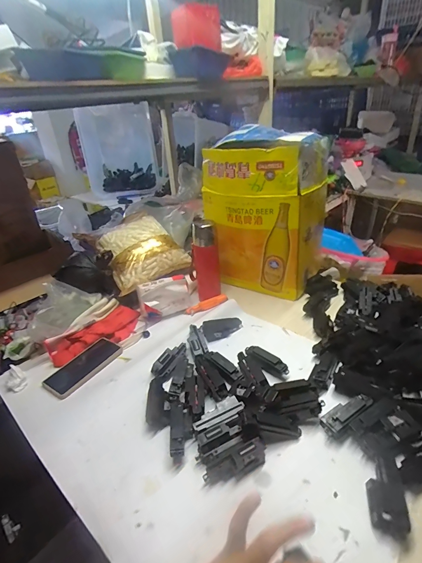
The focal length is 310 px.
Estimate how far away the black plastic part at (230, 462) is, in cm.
47.1
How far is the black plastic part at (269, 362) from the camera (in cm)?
65.2
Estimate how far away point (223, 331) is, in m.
0.745
